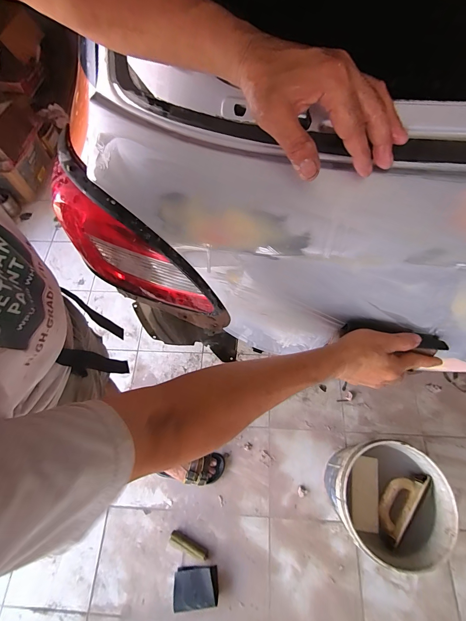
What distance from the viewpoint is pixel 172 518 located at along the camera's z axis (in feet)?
3.48

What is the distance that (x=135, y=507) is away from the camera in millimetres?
1083

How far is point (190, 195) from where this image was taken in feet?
1.14

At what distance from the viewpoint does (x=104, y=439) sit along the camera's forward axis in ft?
0.72

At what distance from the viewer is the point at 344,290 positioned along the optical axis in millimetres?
377

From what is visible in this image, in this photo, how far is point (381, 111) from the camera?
0.26 m

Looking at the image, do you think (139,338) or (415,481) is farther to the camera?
(139,338)

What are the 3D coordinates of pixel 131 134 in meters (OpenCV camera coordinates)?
(-0.124, -0.216, 0.352)

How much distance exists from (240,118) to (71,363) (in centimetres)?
45.8

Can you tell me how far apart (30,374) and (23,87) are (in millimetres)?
2211

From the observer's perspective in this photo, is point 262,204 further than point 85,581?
No

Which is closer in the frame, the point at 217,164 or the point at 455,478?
the point at 217,164

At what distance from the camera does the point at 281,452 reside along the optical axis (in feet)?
3.72

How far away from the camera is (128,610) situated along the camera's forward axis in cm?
95.3

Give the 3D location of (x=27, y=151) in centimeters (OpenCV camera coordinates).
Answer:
(-109.1, -85.1, 153.6)

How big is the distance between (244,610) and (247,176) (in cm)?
127.0

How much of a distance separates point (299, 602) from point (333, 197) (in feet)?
4.05

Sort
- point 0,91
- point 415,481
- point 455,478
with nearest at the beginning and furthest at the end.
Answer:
point 415,481
point 455,478
point 0,91

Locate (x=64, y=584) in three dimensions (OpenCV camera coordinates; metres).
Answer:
(-0.559, 0.907, 0.995)

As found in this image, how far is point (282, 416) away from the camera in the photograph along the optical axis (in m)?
1.18

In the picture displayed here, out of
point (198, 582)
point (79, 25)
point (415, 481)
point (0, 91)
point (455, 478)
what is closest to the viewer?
point (79, 25)

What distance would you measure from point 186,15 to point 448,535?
117.6 centimetres

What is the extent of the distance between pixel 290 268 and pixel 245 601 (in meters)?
1.16
